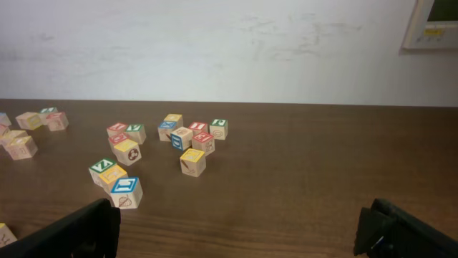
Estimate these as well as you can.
What direction, left or right, puts the gripper in line with the blue-faced cube located at (126, 193)?
Answer: left
Along the approach axis only, how far from the fingertips to the blue-faced cube located at (126, 193)? (in centimetres) Round it. Digits only.
Answer: 17
